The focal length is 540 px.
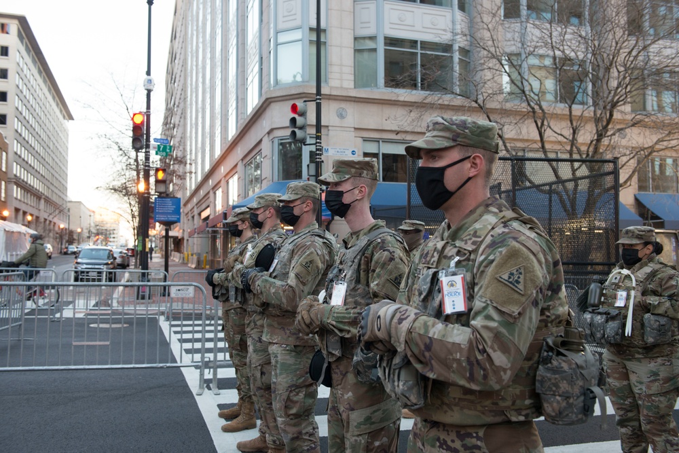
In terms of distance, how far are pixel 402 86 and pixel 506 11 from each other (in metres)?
4.61

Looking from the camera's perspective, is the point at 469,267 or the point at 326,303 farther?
the point at 326,303

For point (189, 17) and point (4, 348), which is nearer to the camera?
point (4, 348)

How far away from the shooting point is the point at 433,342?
1.87 m

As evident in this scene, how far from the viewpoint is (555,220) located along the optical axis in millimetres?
8406

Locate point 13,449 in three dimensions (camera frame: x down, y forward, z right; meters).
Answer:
(2.01, 4.84, -2.94)

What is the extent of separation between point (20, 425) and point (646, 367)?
5.99 metres

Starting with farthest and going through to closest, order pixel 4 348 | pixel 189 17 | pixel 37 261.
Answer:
pixel 189 17
pixel 37 261
pixel 4 348

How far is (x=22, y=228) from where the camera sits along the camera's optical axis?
111 ft

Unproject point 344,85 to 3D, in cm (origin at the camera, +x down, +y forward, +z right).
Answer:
(-576, 2192, 21)

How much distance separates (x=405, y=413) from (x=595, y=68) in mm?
12632

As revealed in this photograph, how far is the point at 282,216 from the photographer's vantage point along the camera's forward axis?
14.8 ft

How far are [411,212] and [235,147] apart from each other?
77.0ft

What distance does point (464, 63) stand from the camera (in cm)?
2214

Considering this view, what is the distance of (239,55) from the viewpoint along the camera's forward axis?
97.1 feet

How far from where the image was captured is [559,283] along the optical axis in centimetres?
210

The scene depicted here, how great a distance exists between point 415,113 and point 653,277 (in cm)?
1691

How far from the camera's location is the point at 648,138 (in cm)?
2128

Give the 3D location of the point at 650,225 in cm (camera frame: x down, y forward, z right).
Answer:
(-5, 2123, 1228)

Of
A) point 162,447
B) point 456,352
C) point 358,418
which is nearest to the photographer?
point 456,352

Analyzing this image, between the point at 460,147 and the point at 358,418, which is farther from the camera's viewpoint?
the point at 358,418

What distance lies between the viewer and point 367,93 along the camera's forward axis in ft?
71.4

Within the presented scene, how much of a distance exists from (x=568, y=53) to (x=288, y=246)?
15.7 metres
